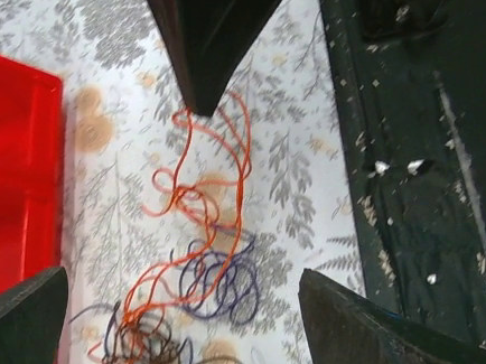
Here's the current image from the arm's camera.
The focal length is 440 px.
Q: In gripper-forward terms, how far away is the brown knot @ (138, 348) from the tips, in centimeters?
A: Approximately 7.2 centimeters
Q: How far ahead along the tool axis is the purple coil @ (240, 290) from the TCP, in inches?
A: Approximately 4.2 inches
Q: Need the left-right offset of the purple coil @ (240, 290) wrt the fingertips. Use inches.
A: 1.7 inches right
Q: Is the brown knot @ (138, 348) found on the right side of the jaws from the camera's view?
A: No
